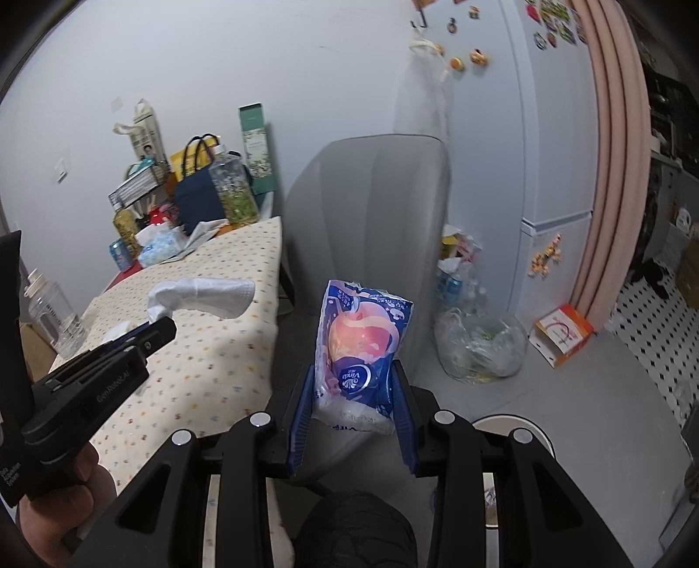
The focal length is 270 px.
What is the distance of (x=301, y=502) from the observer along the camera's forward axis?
2.304ft

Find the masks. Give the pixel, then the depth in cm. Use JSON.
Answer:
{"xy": [205, 297], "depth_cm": 17.3}

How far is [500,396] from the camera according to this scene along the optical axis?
0.862 metres

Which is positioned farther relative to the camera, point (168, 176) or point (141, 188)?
point (168, 176)

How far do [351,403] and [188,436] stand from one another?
68 mm

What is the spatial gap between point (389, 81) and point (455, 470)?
1192 mm

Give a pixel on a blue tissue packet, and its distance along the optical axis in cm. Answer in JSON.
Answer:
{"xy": [361, 350], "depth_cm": 12.1}

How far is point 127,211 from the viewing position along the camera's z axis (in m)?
0.693

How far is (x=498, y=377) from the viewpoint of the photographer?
0.900 metres

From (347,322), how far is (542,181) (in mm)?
809

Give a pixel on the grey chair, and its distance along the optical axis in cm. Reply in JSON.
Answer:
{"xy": [371, 210], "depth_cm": 54.8}

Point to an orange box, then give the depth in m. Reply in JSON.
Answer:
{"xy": [564, 334], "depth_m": 0.862}

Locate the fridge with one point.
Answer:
[555,131]

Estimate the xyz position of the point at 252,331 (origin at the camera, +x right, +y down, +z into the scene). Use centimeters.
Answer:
(-12.2, 4.0, 32.1)

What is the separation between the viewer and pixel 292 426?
78mm

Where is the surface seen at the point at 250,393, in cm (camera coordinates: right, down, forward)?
(-10.4, 9.8, 25.6)

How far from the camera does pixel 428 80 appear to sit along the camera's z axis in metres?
0.773

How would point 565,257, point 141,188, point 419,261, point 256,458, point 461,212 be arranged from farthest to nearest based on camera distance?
point 461,212 > point 565,257 > point 141,188 > point 419,261 > point 256,458

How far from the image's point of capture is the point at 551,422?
27.57 inches

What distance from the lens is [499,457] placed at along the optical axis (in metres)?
0.061

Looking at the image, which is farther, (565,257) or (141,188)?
(565,257)

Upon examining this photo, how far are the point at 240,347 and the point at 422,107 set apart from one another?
1.080 metres
